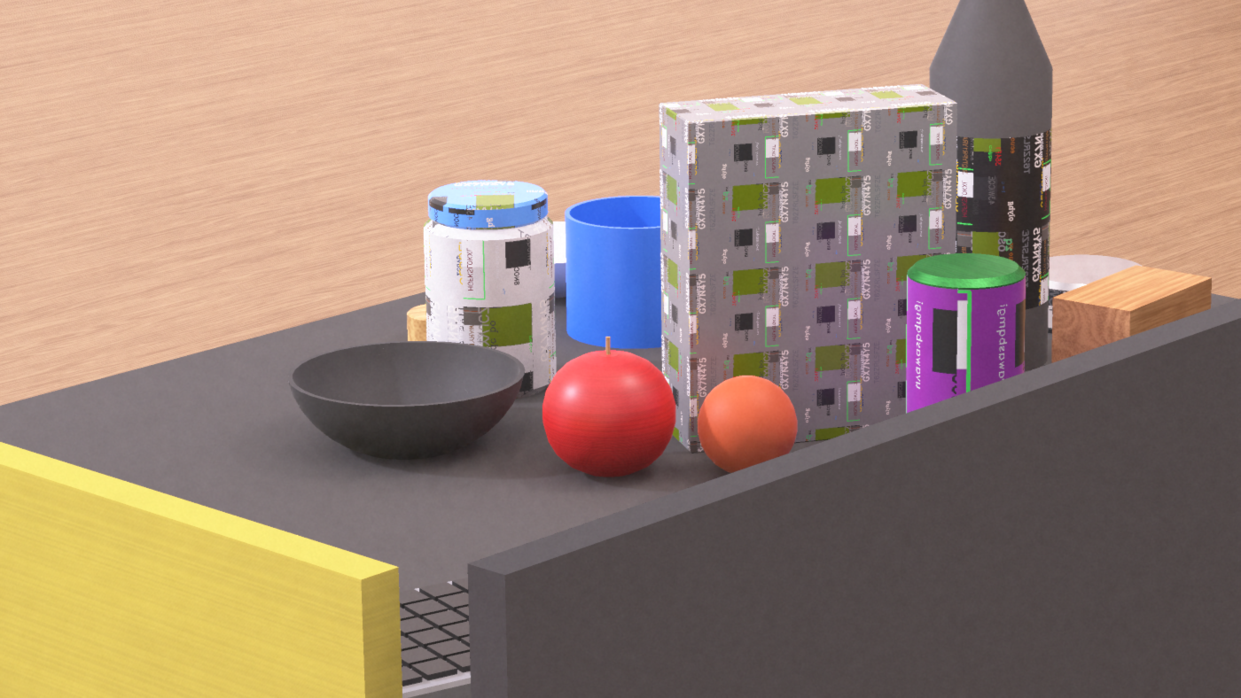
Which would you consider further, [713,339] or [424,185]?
[424,185]

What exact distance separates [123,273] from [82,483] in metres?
3.715

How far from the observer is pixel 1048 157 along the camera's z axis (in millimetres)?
2259

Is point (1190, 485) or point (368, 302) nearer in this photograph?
point (1190, 485)

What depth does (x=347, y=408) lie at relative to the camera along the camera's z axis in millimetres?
2079

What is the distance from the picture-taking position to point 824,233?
2.110 meters

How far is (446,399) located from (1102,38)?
479.1 centimetres

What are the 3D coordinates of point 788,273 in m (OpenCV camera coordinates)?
(0.097, -0.044, 2.110)

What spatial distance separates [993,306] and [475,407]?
0.301m

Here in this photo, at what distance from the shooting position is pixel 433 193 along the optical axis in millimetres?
2232

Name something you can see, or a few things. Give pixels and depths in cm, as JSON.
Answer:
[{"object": "bowl", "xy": [406, 383], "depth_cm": 219.7}, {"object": "mug", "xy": [614, 272], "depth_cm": 233.1}]

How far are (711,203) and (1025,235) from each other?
10.24 inches

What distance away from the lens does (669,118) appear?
210.4 cm

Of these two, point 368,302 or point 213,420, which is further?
point 368,302

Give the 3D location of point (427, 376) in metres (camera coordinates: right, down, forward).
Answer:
(-0.116, 0.016, 2.198)

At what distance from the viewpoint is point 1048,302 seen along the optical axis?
2292 millimetres

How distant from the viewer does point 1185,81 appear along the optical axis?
6436 millimetres

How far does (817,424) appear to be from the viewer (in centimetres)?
214.0
